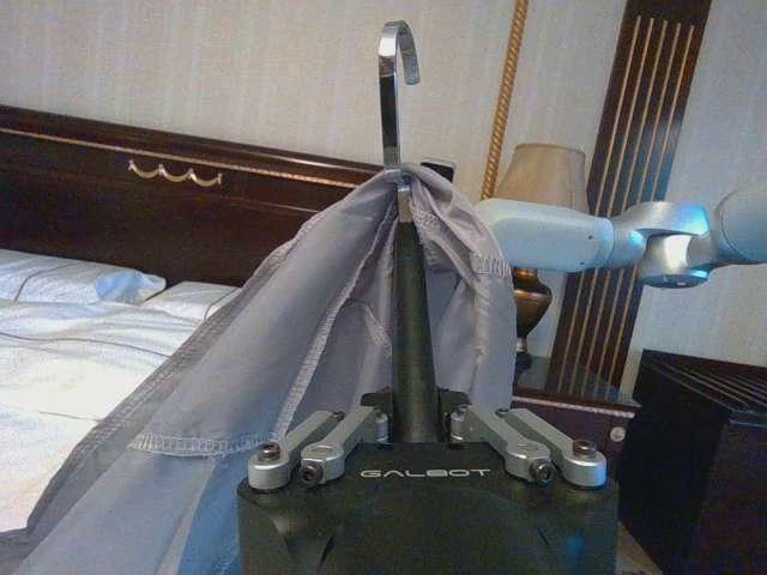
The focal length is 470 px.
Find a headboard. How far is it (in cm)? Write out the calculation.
Pixel: (174, 206)
Edge pixels: (166, 279), (189, 136)
Apparent span = √((189 - 166)² + (279 - 136)²) = 145 px
Real span ≈ 53.8 cm
Distance = focal length × real span / apparent span = 470 × 53.8 / 145 = 174.4 cm
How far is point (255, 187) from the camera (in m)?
1.746
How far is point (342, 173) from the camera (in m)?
1.735
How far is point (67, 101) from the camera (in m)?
1.741
